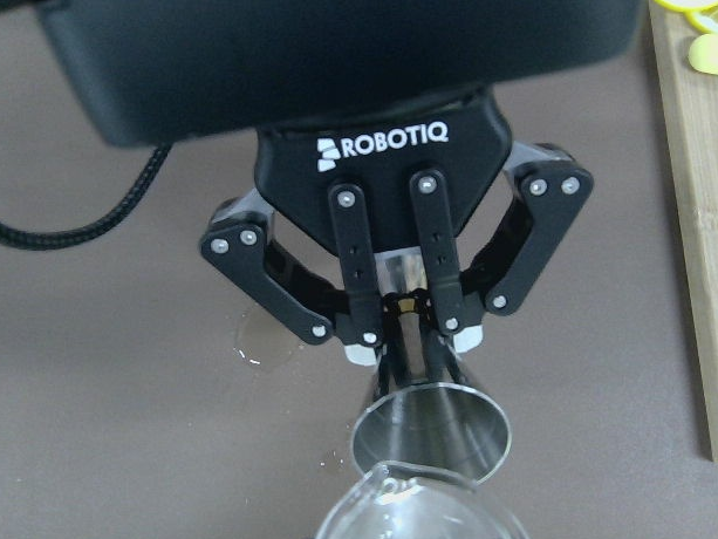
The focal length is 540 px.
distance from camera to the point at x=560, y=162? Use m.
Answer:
approximately 0.159 m
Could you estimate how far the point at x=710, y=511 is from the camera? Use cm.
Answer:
approximately 31.5 cm
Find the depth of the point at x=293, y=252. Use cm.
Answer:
approximately 34.2 cm
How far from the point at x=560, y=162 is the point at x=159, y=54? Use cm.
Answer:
approximately 12.0 cm
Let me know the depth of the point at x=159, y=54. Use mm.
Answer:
approximately 75 mm
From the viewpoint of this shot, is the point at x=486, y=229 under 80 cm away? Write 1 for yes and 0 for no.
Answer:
1
